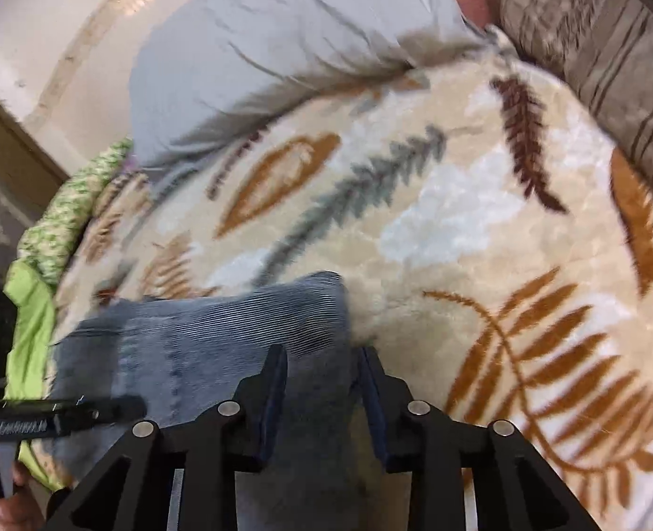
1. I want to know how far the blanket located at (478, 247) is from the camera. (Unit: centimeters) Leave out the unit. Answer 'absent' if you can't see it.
16.0
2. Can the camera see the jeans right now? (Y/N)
Y
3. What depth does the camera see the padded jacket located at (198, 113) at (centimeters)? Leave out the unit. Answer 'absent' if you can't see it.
absent
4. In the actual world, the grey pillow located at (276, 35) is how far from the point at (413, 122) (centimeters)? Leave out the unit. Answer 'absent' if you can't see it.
25.4
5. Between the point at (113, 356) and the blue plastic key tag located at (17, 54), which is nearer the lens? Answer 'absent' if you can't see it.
absent
